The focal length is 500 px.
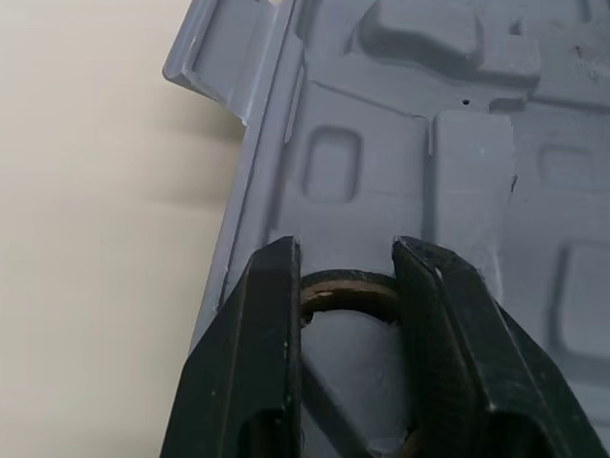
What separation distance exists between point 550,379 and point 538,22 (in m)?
0.125

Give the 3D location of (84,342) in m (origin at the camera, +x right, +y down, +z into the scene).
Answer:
(-0.049, 0.025, 0.111)

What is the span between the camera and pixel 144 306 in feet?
0.377

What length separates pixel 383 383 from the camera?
0.096 m

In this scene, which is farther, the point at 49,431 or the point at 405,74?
the point at 405,74

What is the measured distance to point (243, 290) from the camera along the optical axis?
80 millimetres

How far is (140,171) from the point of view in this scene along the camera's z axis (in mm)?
131

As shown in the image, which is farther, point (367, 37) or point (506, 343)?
point (367, 37)

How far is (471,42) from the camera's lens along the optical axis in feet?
0.432

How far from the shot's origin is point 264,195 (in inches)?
4.19

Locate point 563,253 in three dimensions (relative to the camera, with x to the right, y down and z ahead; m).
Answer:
(0.060, 0.006, 0.116)

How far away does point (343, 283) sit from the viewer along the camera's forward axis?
0.100 m

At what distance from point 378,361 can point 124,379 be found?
0.054m

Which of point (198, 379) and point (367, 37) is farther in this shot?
point (367, 37)

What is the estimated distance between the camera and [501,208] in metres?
0.109

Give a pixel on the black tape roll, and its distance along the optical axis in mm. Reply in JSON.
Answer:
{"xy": [348, 291], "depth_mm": 101}

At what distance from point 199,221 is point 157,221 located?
1.0cm
